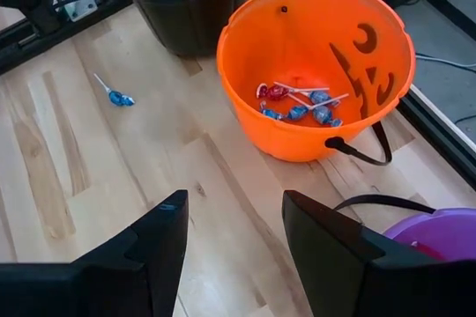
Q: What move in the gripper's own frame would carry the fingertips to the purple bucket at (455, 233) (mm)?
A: 186 millimeters to the right; 86 millimeters down; 100 millimeters forward
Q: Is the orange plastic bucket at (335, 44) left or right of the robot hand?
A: Right
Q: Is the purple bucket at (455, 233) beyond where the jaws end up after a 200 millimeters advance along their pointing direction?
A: Nope
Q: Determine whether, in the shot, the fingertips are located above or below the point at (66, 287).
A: Above
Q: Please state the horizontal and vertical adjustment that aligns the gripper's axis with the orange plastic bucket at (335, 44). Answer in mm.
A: 134 millimeters to the right; 61 millimeters up
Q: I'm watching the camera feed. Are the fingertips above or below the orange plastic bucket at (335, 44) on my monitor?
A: Below
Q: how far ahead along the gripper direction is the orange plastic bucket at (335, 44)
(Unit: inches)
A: Approx. 10.9 inches
